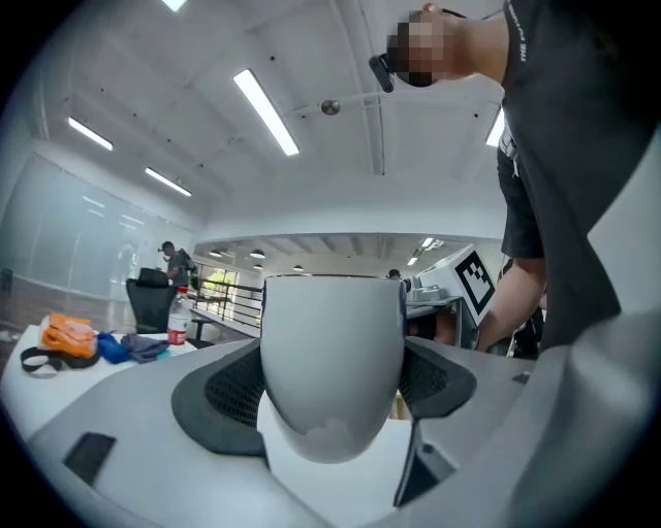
Q: distance camera the cup at pixel (332,361)
(Unit: m) Format: JSON
A: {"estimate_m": 0.05}
Q: How far do you reckon point (260,203) is from the cup at pixel (332,361), in m? Format: JSON
A: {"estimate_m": 4.14}
Q: Depth reading at point (199,190), in m? Format: JSON
A: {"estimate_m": 3.68}
Q: Tell me the depth offset from point (399,168) to point (260,203). (Unit: m) Format: JSON
A: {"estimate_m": 0.79}
